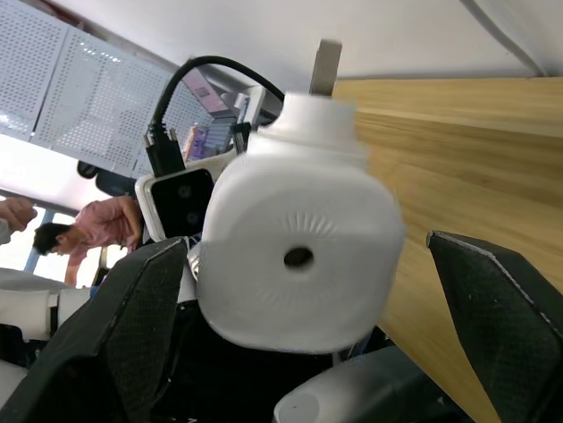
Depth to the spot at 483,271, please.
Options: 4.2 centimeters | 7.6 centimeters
7.6 centimeters

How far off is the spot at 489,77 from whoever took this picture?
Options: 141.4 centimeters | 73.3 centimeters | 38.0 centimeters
38.0 centimeters

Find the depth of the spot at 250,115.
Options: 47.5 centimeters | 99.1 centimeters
99.1 centimeters

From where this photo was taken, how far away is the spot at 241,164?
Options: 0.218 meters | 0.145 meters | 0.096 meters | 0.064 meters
0.096 meters

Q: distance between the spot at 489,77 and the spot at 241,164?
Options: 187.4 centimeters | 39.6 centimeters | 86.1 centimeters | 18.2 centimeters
39.6 centimeters

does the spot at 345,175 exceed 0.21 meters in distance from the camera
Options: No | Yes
No

